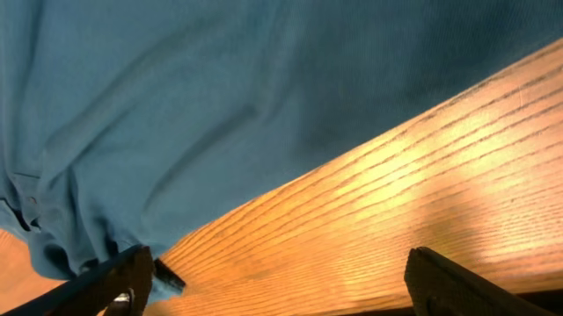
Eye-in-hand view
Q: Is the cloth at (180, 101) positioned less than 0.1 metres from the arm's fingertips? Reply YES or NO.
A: NO.
